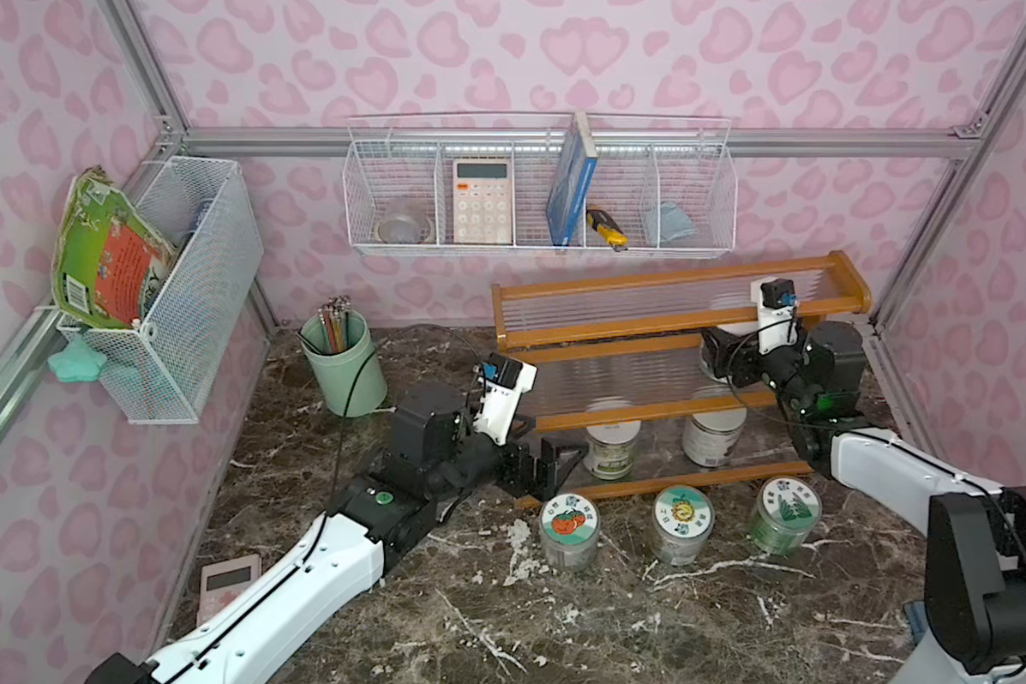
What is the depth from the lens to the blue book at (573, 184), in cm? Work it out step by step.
Opposite edges: (557, 245), (589, 123)
True size ≈ 18.1 cm
Apparent size = sqrt((589 - 557)^2 + (245 - 123)^2) = 126 px
Focal length ≈ 640 px
Distance from the camera = focal length * true size / apparent size = 640 * 18.1 / 126 = 91.9 cm
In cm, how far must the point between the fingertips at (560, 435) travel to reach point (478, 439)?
12.1
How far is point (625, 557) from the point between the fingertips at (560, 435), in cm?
27.2
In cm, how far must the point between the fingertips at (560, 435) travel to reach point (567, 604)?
27.4
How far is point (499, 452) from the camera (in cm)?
68.0
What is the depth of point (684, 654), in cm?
84.5
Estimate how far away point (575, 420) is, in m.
0.884
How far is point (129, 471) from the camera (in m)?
0.879
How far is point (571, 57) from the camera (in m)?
0.903
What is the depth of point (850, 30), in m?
0.875
